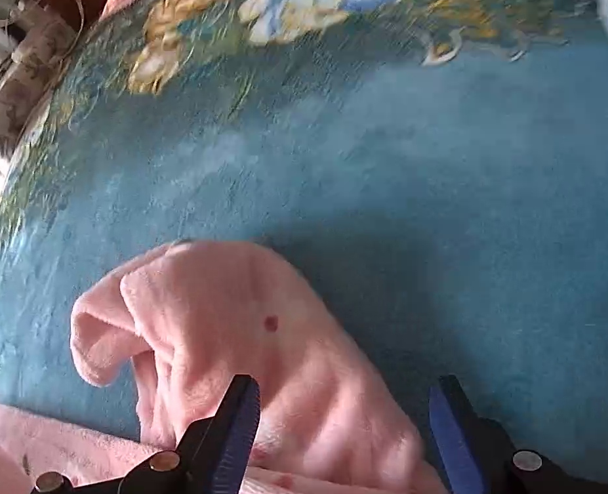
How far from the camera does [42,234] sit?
359mm

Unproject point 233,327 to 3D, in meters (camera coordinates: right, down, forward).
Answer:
(-0.029, 0.033, 0.161)

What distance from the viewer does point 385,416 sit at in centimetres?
13.8

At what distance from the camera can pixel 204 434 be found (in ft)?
0.283

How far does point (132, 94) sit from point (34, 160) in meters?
0.203

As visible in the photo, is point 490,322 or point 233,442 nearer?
point 233,442

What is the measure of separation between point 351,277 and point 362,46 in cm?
17.0

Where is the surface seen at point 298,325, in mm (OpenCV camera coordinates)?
(-3, 32, 164)

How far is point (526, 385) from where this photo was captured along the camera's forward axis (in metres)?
0.133

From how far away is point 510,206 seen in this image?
166mm

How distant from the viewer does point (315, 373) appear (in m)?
0.150

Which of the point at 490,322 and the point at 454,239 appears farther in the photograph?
the point at 454,239

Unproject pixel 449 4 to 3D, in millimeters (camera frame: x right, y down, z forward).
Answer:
(100, -179, 240)

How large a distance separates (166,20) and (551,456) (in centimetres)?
57.6

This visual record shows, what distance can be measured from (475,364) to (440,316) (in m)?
0.026

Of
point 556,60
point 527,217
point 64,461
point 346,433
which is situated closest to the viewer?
point 346,433

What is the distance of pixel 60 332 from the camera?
0.925 ft

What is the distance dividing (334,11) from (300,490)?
329mm

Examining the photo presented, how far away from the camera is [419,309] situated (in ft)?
0.550

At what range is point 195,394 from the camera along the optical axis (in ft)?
0.493

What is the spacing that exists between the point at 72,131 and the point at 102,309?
35.2 centimetres

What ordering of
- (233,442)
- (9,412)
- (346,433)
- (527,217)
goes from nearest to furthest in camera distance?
(233,442) < (346,433) < (527,217) < (9,412)

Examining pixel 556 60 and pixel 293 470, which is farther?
pixel 556 60
